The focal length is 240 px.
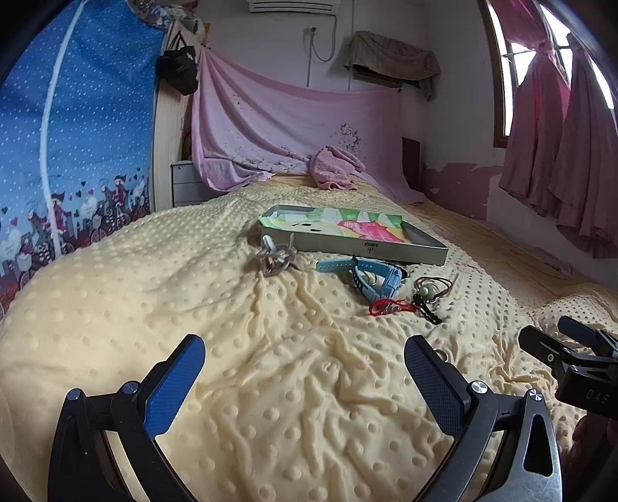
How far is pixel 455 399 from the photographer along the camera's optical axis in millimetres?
58

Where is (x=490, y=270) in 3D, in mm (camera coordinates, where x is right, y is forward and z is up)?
(574, 574, -4)

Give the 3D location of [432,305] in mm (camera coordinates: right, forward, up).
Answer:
(160, 268, -45)

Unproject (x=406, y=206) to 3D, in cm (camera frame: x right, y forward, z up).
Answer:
(66.4, 143.4, 41.7)

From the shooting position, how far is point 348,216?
59.2 centimetres

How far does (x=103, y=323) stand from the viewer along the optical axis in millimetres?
115

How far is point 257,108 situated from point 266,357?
1826 mm

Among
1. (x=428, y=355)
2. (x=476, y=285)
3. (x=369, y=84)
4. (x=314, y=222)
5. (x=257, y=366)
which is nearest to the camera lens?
(x=428, y=355)

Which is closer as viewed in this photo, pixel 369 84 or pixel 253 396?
pixel 253 396

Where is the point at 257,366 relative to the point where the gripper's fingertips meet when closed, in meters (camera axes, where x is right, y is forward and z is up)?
(-0.038, 0.047, -0.043)

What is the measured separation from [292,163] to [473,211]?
47.27 inches

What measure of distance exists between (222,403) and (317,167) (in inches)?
54.78

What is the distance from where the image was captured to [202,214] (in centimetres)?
46.7

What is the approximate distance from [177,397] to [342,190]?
1160 millimetres

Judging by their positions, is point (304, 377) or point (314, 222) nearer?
point (304, 377)

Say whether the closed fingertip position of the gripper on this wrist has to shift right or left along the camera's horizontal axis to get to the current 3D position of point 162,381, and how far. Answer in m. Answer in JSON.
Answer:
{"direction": "left", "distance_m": 0.051}

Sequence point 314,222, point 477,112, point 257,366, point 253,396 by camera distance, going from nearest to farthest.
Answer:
1. point 253,396
2. point 257,366
3. point 314,222
4. point 477,112

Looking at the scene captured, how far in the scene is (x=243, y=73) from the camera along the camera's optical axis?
135.0 cm

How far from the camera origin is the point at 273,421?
138mm

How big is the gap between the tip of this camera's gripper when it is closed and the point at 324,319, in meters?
0.106

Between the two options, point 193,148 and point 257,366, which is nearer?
point 257,366

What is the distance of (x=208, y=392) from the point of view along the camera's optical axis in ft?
0.493

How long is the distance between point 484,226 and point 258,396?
50.94 inches

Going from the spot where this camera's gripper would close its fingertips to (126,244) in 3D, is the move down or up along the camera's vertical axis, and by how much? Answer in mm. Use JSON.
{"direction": "up", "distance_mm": 66}

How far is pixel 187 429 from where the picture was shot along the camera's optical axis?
0.395 ft

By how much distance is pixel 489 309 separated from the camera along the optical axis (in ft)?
0.892

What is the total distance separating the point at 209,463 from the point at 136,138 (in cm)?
122.6
